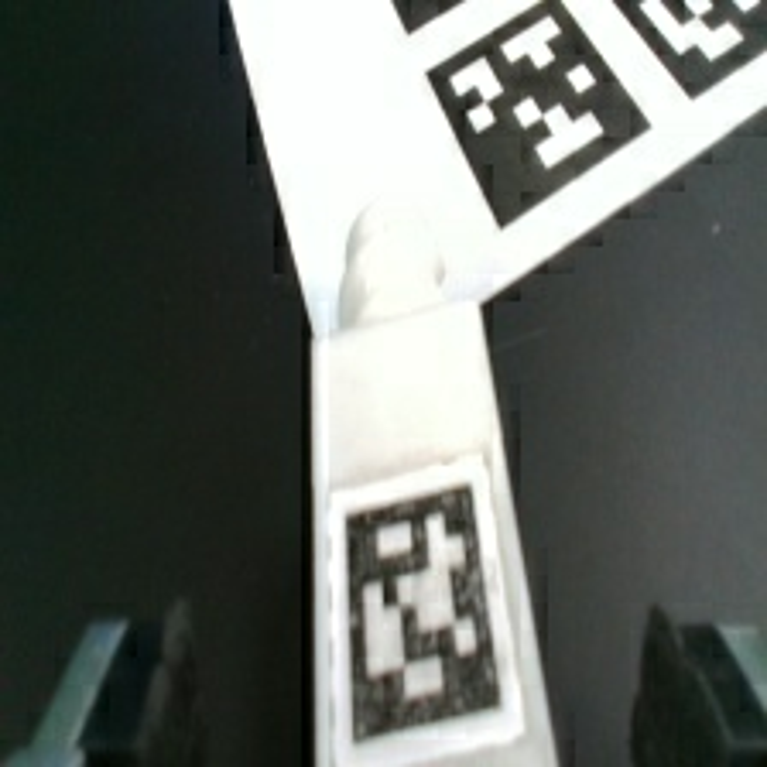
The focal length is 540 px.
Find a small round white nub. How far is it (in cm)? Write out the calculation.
Position in the image: (395, 268)
Endpoints: (347, 265), (439, 265)
Size in pixels = 439 − 347 = 92 px
Actual size ≈ 1.9 cm
Depth = focal length × actual size / size in pixels = 540 × 1.9 / 92 = 11.2 cm
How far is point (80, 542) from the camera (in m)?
0.123
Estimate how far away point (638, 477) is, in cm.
11.2
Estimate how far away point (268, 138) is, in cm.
17.2
